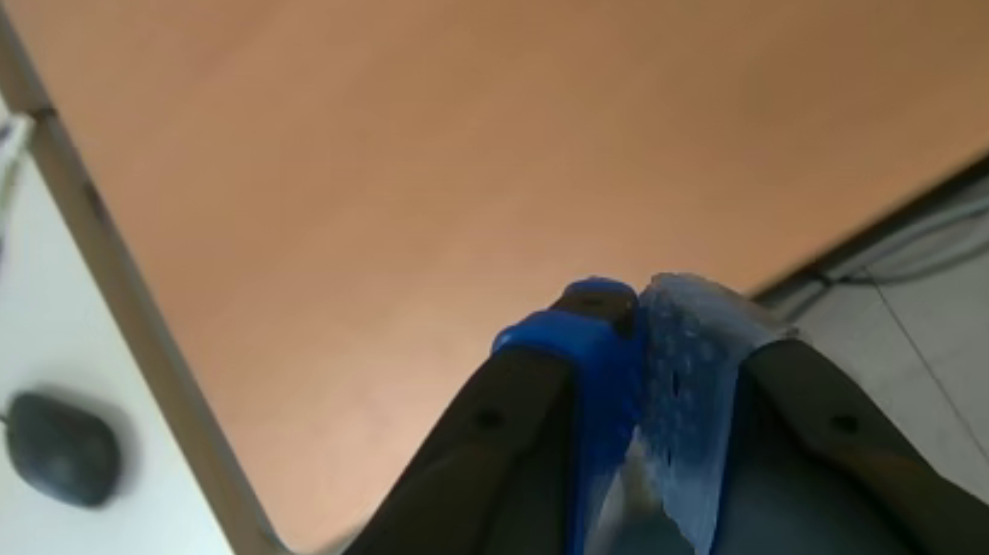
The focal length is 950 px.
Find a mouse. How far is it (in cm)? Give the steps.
Location: (66, 454)
Endpoints: (44, 492), (77, 409)
Size in pixels = √((77 − 44)² + (492 − 409)²) = 89 px
Physical size ≈ 5.4 cm
Depth = focal length × physical size ÷ size in pixels = 950 × 5.4 ÷ 89 = 57.6 cm
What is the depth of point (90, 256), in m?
0.58
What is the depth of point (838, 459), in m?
0.08
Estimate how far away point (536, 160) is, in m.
0.46
